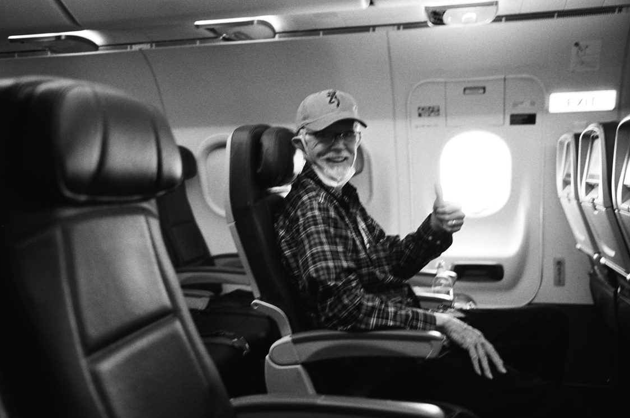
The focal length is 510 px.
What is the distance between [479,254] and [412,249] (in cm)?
185

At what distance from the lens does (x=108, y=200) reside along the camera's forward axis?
3.57 feet

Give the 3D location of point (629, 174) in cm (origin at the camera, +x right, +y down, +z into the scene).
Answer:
(138, -15, 227)

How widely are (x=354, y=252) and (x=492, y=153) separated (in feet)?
7.84

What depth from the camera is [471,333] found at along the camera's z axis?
1.83 metres

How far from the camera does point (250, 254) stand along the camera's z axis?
200 centimetres

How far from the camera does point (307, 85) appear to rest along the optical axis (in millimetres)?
4175

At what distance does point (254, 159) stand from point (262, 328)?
1209 mm

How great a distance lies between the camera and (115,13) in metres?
3.19

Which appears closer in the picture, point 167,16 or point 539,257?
point 167,16

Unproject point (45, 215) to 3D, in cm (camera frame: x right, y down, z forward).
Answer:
(-50, 1, 95)

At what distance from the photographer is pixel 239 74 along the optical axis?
430 cm

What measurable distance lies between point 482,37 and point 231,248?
2.80 m

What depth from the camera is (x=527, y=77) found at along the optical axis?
12.3 ft

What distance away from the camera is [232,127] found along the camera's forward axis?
4.49 metres

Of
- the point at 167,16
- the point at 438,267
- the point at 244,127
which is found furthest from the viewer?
the point at 438,267

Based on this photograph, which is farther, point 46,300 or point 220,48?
point 220,48

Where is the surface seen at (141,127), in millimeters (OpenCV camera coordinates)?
(-382, -180, 1120)

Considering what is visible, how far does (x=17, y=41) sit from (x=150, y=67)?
1.06 meters

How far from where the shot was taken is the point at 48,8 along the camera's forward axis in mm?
3140

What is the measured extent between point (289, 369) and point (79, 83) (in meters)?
1.28

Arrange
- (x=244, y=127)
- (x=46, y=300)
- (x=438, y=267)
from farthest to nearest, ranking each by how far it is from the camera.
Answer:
(x=438, y=267), (x=244, y=127), (x=46, y=300)
